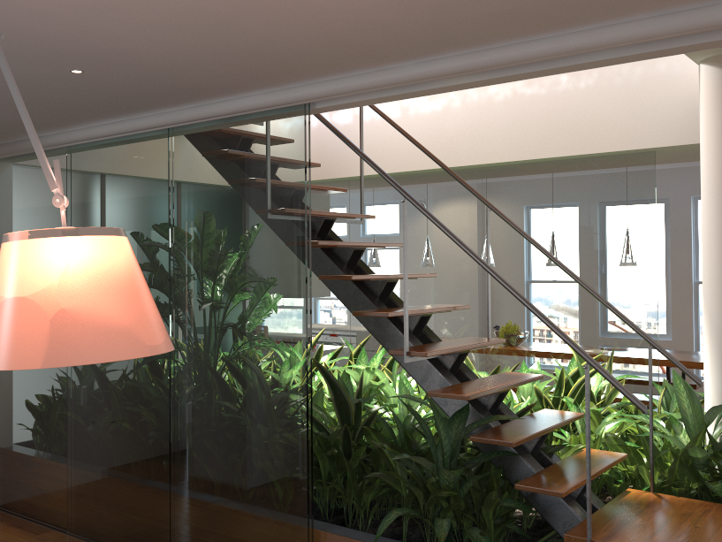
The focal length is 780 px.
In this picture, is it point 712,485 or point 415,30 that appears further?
point 712,485

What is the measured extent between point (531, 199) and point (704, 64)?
5.59ft

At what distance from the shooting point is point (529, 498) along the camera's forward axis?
3.40m

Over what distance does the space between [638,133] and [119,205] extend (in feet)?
10.3

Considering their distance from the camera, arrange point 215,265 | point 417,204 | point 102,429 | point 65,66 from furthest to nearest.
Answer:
point 102,429 → point 215,265 → point 417,204 → point 65,66

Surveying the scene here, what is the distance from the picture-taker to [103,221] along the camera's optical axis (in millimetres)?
4328

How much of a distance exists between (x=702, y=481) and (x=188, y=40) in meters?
2.93

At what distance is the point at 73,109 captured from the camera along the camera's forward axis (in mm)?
3798

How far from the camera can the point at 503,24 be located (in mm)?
2568

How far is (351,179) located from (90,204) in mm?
2496

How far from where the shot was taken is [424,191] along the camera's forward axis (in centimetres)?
598

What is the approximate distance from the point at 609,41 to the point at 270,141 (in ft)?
5.22

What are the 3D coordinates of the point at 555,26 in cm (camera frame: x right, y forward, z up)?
(64, 261, 81)

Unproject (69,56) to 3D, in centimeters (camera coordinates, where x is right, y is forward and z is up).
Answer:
(-108, 284, 80)

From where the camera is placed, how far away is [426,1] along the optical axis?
7.63ft

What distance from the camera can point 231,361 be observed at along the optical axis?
3.74 metres

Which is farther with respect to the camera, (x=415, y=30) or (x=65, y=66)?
(x=65, y=66)

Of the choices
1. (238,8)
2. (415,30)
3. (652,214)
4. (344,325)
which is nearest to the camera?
(238,8)

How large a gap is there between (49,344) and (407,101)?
4.88 meters

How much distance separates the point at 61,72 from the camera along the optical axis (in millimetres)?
3070

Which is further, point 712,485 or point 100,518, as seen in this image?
point 100,518

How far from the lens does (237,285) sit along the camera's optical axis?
3719mm

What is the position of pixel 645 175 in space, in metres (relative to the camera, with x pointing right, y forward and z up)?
(1.80, 5.04, 0.61)
